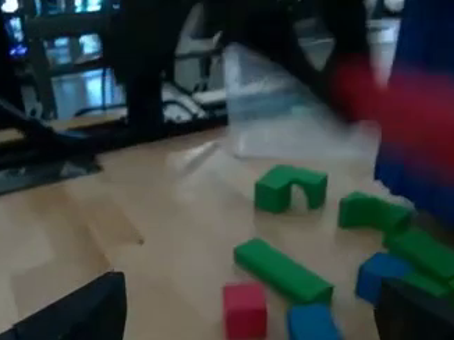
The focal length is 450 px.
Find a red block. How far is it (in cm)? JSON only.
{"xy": [245, 312], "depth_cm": 31.4}
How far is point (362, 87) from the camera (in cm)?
20.7
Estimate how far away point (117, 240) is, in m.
0.45
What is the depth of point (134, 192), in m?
0.54
